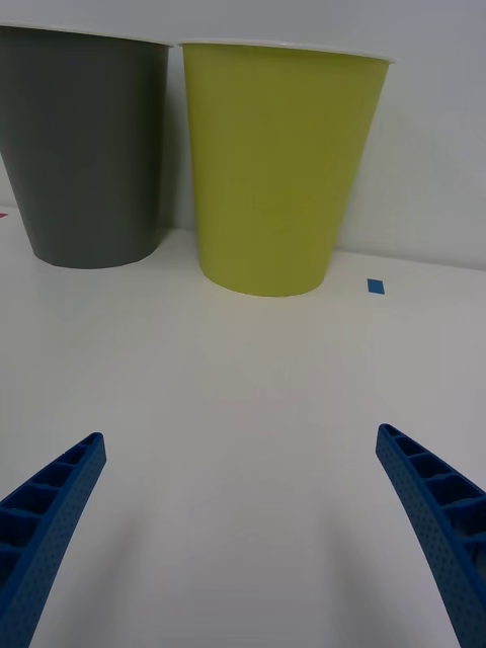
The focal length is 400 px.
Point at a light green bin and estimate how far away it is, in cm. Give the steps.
Pixel: (274, 171)
Edge pixels: (271, 295), (286, 48)
Size in the image = sqrt((286 - 271)^2 + (295 - 48)^2) = 247 px
Real size ≈ 22.6 cm
Distance from the camera = focal length * real size / size in the image = 400 * 22.6 / 247 = 36.6 cm
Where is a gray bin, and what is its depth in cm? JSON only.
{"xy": [85, 152], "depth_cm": 38.8}
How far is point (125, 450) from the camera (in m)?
0.253
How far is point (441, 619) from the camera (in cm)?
18.6
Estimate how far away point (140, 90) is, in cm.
38.5
